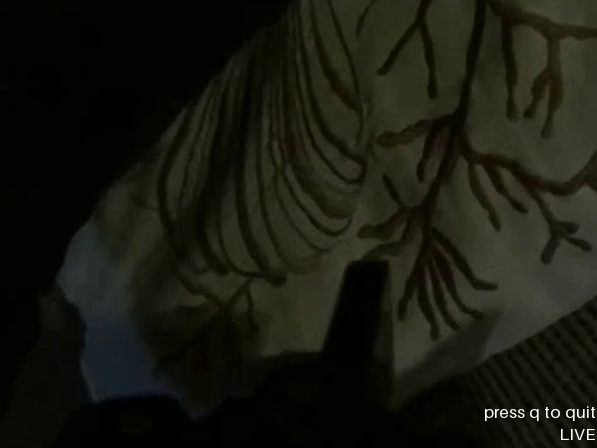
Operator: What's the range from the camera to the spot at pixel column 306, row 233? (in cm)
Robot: 33.2 centimetres
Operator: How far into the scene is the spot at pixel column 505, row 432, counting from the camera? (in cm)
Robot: 33.1 centimetres
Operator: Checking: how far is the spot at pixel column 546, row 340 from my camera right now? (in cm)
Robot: 32.4 centimetres
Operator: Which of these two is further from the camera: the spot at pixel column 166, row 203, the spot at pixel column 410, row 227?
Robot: the spot at pixel column 166, row 203
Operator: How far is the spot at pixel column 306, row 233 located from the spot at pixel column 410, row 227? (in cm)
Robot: 4.0 centimetres
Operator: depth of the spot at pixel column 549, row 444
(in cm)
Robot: 31.7 centimetres
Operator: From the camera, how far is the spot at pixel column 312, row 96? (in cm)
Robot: 32.7 centimetres
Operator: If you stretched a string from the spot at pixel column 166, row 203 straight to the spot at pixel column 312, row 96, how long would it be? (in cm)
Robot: 8.3 centimetres
